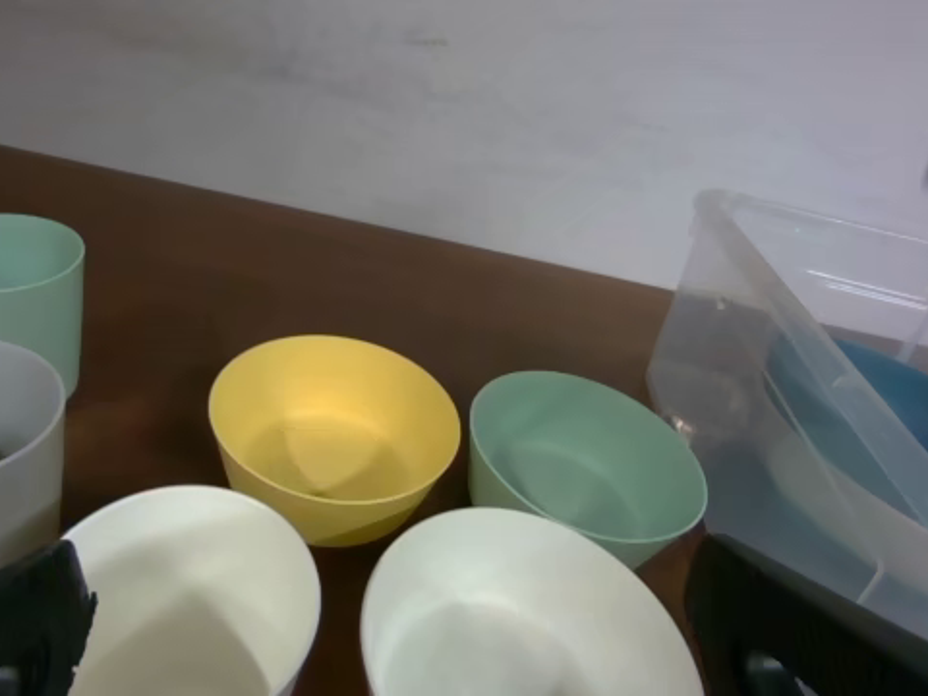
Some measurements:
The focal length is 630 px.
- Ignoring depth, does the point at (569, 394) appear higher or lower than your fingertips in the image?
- The point at (569, 394) is higher in the image.
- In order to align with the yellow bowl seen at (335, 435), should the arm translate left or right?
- Aligning the TCP with the yellow bowl requires a shift to the left.
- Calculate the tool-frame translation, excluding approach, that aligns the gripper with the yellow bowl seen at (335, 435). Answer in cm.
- Aligning the claw with the yellow bowl seen at (335, 435) in the gripper's own frame takes 3.3 cm to the left and 12.4 cm down.
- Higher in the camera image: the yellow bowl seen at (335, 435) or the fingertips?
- In the camera image, the yellow bowl seen at (335, 435) appears higher than the fingertips.
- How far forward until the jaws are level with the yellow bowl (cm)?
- Along the gripper's pointing direction, the yellow bowl lies ahead of the fingertips by 22.2 cm.
